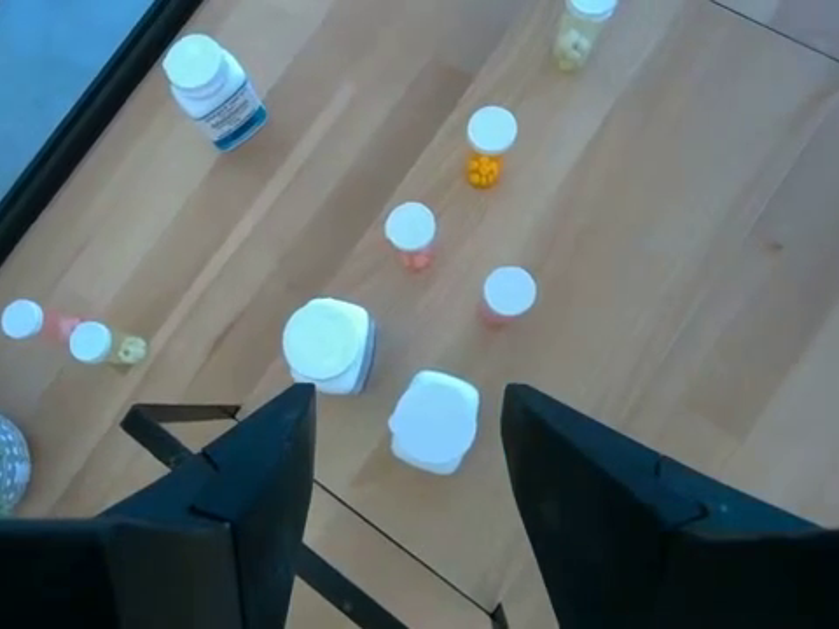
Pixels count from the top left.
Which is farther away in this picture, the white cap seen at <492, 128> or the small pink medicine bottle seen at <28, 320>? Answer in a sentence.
The small pink medicine bottle is farther.
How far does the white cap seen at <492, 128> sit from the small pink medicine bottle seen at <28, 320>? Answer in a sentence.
I'd say 0.325 metres.
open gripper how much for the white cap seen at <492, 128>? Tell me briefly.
Approximately 0.027 metres.
